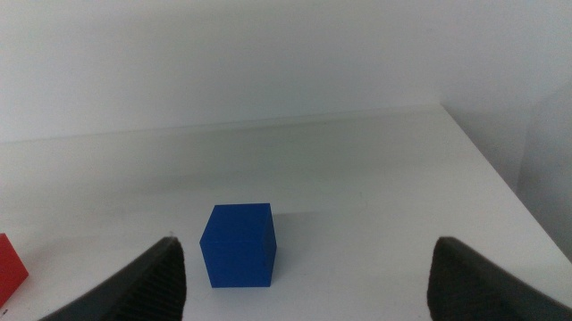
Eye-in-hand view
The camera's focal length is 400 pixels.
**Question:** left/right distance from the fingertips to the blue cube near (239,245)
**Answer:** left: 4.1 cm

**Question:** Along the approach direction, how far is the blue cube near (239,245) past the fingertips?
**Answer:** 16.6 cm

